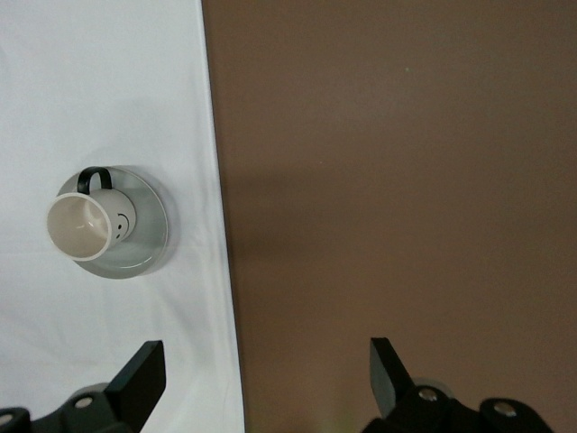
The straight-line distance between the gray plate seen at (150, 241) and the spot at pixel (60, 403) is 39.4 cm.
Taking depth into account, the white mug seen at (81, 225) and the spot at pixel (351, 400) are 55.5 cm apart.
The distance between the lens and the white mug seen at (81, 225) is 56.8 cm.
